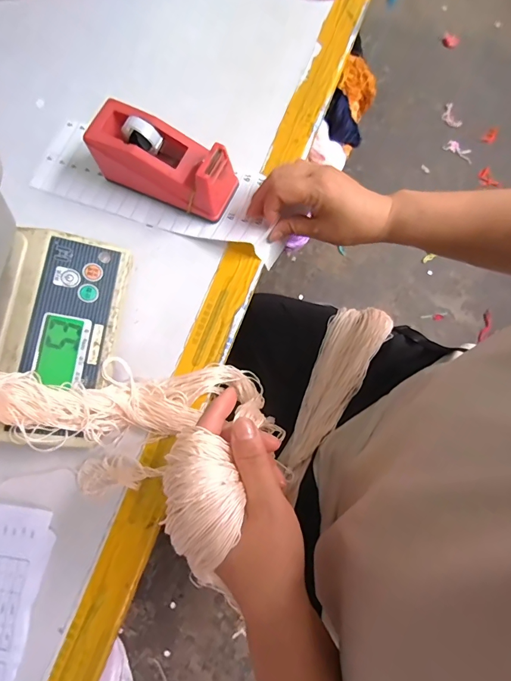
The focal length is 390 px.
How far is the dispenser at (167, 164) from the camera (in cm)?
41.9
